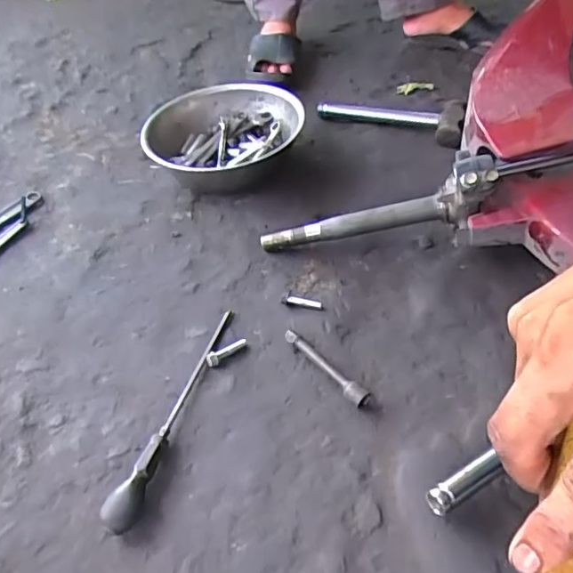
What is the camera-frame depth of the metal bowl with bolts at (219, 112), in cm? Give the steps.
Opposite edges: (139, 144), (304, 107)
Actual size across the view ≈ 28.4 cm
Size in the image = √((304 − 139)² + (144 − 107)²) = 169 px
Focal length ≈ 540 px
Depth = focal length × actual size / size in the image = 540 × 28.4 / 169 = 90.7 cm
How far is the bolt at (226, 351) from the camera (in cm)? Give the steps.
Opposite edges: (206, 362), (247, 342)
Actual size across the view ≈ 5.6 cm
Size in the image = √((247 − 206)² + (362 − 342)²) = 46 px
Depth = focal length × actual size / size in the image = 540 × 5.6 / 46 = 65.7 cm
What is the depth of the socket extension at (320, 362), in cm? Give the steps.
Opposite edges: (284, 333), (368, 403)
Actual size across the view ≈ 12.9 cm
Size in the image = √((368 − 284)² + (403 − 333)²) = 109 px
Depth = focal length × actual size / size in the image = 540 × 12.9 / 109 = 63.9 cm
